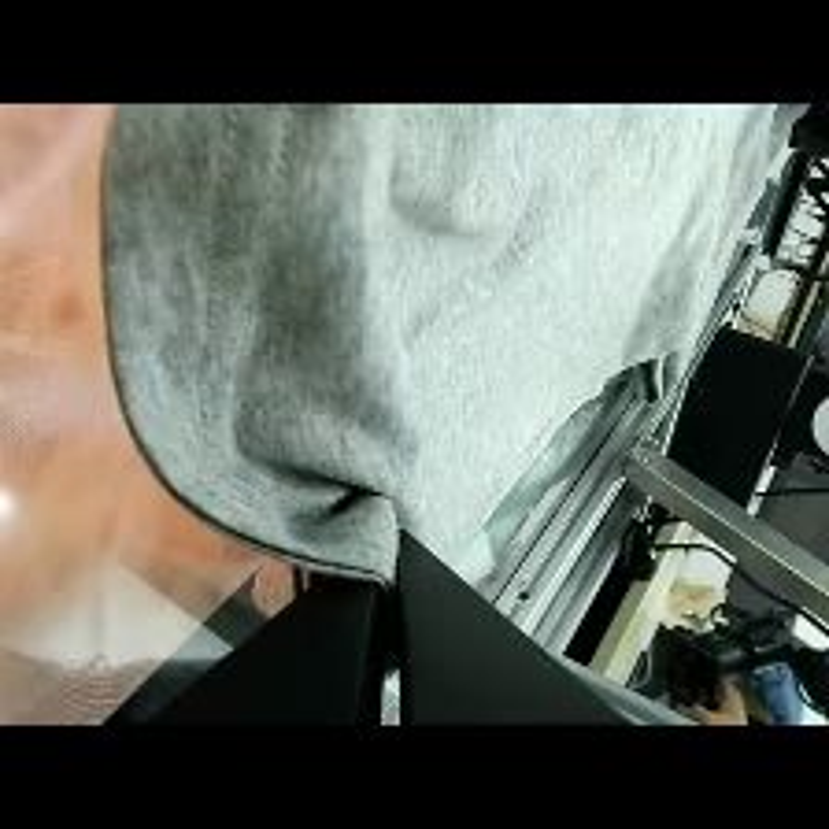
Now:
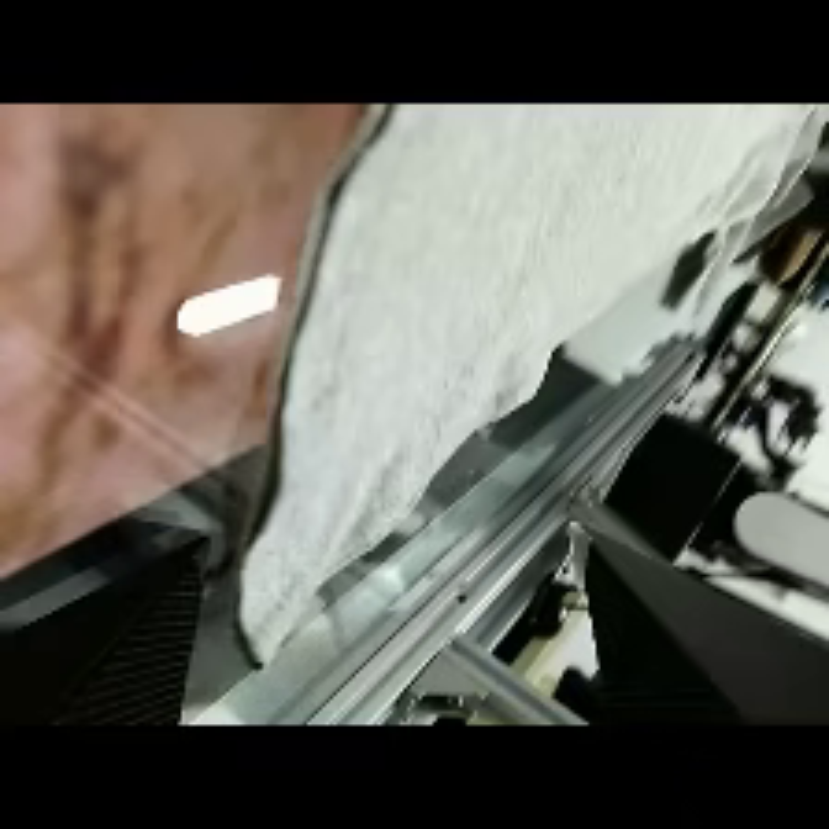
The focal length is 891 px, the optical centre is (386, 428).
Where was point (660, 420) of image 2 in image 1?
[719, 333]
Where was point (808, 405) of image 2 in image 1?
out of view
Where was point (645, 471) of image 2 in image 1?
[712, 394]
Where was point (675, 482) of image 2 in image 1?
[745, 399]
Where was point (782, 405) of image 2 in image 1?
out of view
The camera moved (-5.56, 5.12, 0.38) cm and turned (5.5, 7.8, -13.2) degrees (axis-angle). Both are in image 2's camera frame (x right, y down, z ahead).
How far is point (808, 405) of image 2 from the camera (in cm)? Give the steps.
Match in image 1: out of view, so can't triangulate
Estimated depth: about 277.0 cm
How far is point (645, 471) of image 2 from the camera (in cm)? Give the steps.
Match in image 1: (712, 394)
Lens distortion: small
Without the rotation = (712, 394) rotated by (-5.5, -7.8, 13.2) degrees = (572, 538)
Shift in x = 572 - 645 = -73 px
Pixels from centre = 572 - 386 = 186 px
Depth = (focal length * move right - pixels from centre * move ahead) / shift = (891 * (-5.56) - 186 * 0.38) / (-73) = (-4953.96 - 70.68) / (-73) = -5024.64 / (-73) = 68.8 cm
